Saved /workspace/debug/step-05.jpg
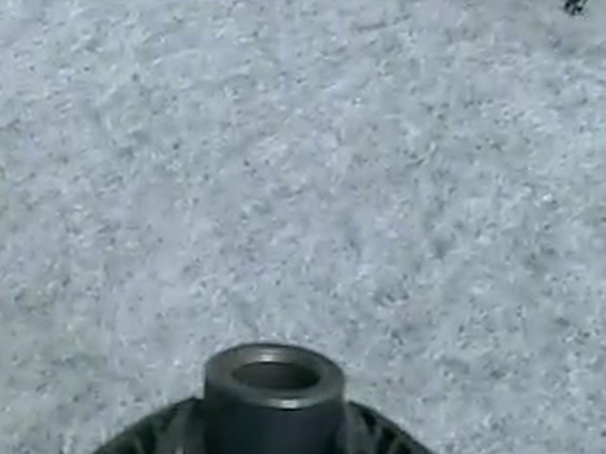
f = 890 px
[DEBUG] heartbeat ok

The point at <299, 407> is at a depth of 0.121 m.
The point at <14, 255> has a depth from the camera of 0.268 m.
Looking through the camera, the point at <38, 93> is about 0.318 m away.
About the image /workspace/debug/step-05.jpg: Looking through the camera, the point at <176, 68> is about 0.310 m away.
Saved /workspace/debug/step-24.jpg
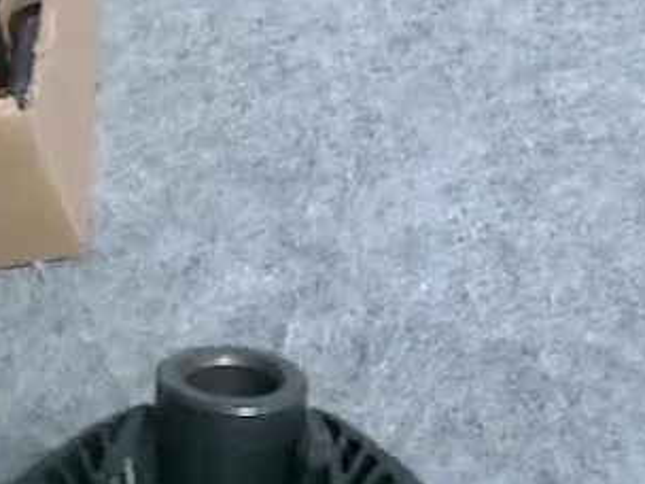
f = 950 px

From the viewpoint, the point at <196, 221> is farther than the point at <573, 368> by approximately 0.035 m.
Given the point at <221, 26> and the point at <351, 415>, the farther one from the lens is the point at <221, 26>.
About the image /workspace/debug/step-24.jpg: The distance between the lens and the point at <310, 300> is 0.223 m.
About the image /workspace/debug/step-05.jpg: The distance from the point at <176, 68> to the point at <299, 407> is 0.210 m.
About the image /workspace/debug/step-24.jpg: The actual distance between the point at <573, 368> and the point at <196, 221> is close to 0.098 m.
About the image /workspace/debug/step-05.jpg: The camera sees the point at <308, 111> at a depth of 0.281 m.
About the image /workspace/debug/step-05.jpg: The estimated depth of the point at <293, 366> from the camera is 0.134 m.
